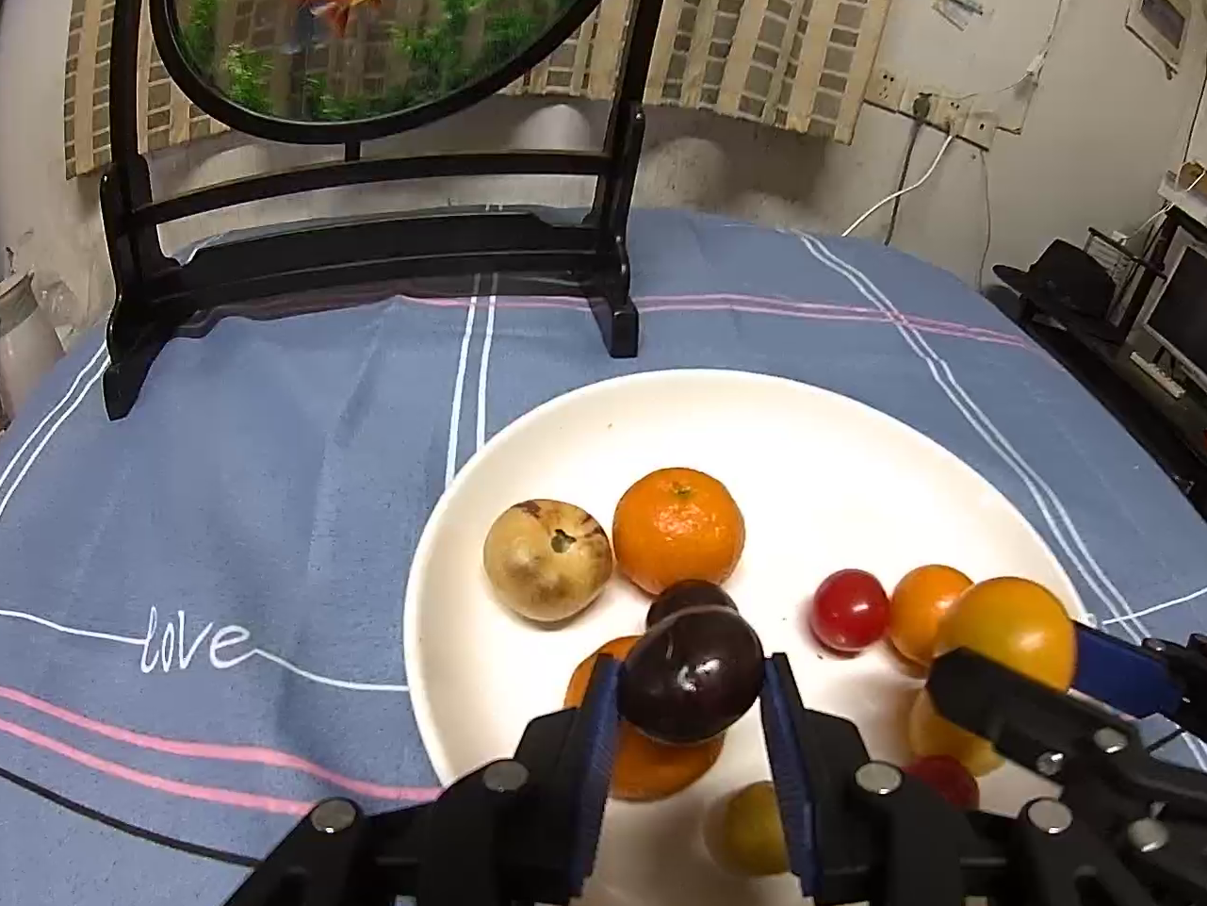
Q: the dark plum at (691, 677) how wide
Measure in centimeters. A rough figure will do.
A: Somewhere near 3 cm.
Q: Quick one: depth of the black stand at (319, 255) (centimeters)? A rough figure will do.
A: I'd say 29 cm.
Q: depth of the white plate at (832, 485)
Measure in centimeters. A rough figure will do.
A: Its depth is about 26 cm.
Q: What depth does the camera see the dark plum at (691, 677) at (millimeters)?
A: Estimated at 105 mm.
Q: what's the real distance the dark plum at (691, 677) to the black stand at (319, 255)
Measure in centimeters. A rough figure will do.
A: Around 36 cm, point to point.
